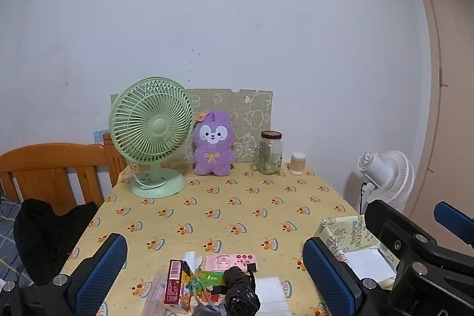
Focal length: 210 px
Taking the purple plush toy as the reference, is the cartoon-print box near (343, 234) closer or farther from the camera's point of view? -> closer
is a 10 inches opening between the fingers wide enough for the purple plush toy? -> yes
To bring the cartoon-print box near (343, 234) over to the purple plush toy, does the robot need to move it down or up in the image? -> up
Which way across the photo must the purple plush toy be dragged so that it reaches the cartoon-print box near (343, 234)? Answer right or left. -> right
